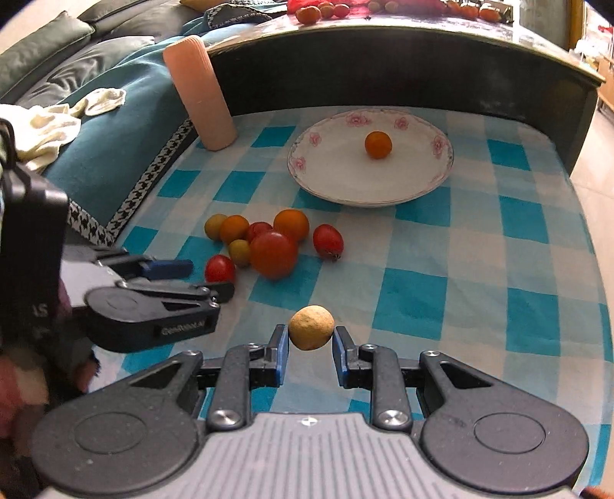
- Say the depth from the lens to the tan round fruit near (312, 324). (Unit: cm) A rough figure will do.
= 14
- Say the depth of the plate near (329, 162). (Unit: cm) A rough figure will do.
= 32
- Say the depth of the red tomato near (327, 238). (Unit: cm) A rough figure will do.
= 24
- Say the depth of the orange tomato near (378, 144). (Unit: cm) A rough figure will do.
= 30
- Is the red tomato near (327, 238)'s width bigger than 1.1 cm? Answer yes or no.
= yes
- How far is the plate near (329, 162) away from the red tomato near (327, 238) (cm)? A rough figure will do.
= 13
